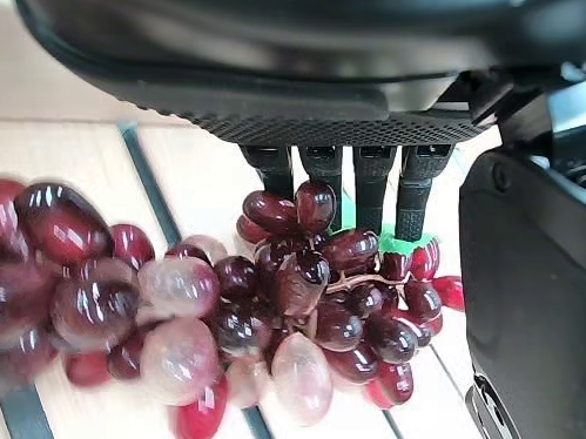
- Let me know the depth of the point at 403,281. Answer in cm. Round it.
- Roughly 17 cm from the viewpoint.
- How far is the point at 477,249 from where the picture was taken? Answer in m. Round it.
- Maybe 0.07 m.
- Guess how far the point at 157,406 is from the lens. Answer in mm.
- I'd estimate 149 mm.
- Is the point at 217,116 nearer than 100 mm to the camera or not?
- yep
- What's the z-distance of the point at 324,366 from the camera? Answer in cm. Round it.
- Maybe 14 cm.
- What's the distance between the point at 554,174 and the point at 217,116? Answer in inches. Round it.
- It's about 2 in.
